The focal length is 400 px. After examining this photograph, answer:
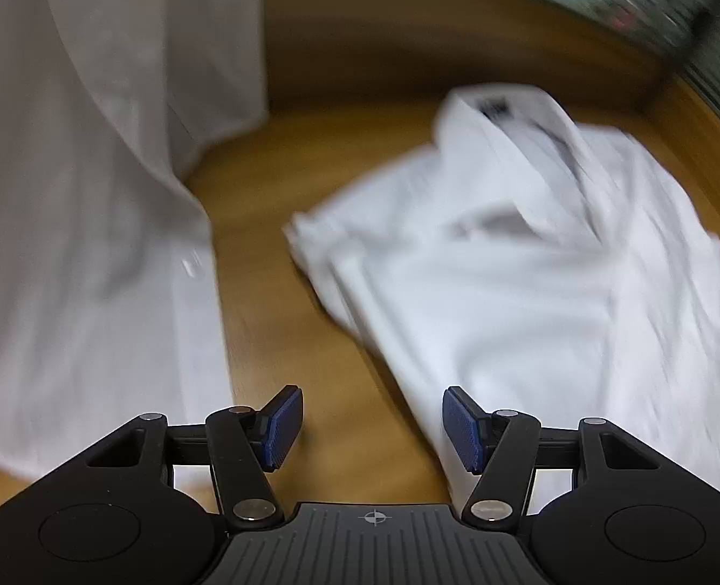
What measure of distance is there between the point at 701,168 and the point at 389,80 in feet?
2.00

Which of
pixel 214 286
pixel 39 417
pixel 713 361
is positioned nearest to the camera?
pixel 39 417

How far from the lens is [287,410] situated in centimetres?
11.3

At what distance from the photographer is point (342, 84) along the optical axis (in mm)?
287

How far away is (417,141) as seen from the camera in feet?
0.98

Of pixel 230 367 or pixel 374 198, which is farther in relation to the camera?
pixel 374 198

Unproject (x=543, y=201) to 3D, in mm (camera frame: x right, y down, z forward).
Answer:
(126, -63, 254)

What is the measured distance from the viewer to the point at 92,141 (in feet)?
0.44

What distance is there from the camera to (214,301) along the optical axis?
0.620 feet

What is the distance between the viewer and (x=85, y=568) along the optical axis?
4.0cm

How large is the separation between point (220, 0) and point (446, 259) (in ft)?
0.60

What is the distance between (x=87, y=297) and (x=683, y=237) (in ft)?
1.61

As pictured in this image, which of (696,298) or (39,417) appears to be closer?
(39,417)

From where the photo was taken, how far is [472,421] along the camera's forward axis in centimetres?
10.2

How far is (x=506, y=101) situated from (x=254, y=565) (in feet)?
1.27

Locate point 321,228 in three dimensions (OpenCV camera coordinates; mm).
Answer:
(-21, -34, 215)

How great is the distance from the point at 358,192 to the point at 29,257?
0.18 metres

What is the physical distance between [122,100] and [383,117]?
21.6 centimetres

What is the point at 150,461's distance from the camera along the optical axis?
0.07 meters

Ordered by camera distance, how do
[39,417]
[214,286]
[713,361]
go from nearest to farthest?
[39,417] → [214,286] → [713,361]

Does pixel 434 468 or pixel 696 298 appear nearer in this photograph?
pixel 434 468

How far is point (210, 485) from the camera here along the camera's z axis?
0.488 ft

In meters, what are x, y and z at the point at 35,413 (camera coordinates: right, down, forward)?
(-0.147, 0.054, 0.133)
